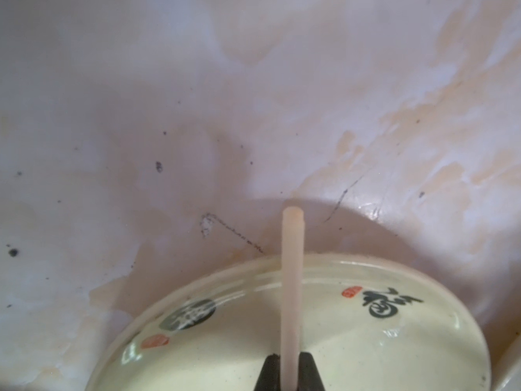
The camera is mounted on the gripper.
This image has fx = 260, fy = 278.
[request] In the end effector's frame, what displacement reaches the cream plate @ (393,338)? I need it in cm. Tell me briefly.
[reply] About 4.4cm to the right, 0.0cm up and 1.3cm forward.
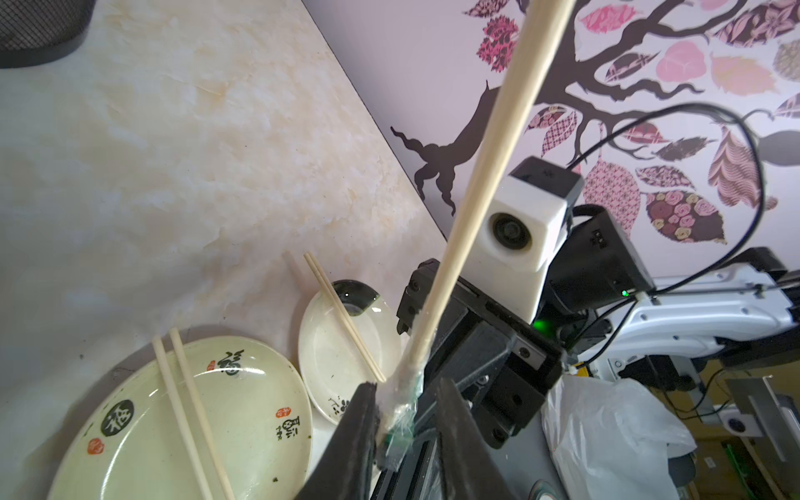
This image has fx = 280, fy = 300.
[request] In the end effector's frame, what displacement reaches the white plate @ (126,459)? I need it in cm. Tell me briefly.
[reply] About 17.2cm to the left, 10.5cm down and 3.5cm forward.
